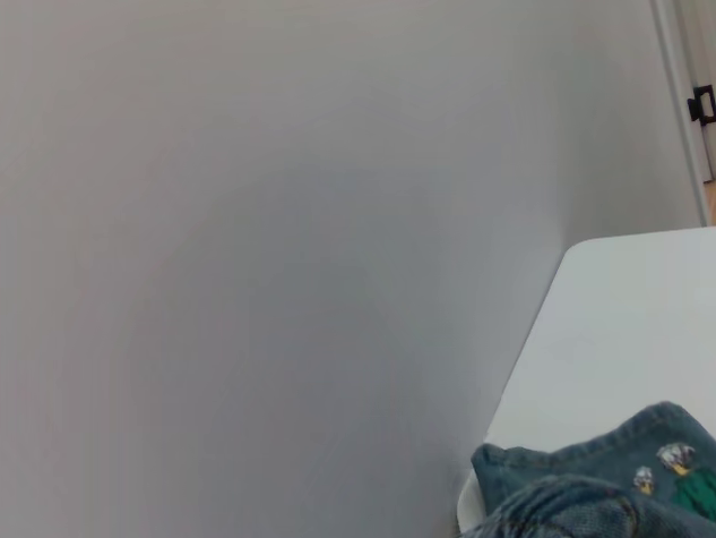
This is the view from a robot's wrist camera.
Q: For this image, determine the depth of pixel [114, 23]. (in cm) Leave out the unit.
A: 33.0
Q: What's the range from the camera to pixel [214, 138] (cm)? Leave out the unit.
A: 37.6
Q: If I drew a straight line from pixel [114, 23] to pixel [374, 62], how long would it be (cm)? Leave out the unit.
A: 21.9
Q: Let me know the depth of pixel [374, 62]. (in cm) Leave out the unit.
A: 50.5
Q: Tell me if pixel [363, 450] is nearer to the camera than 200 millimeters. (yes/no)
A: No
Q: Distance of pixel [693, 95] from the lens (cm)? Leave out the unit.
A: 188.6
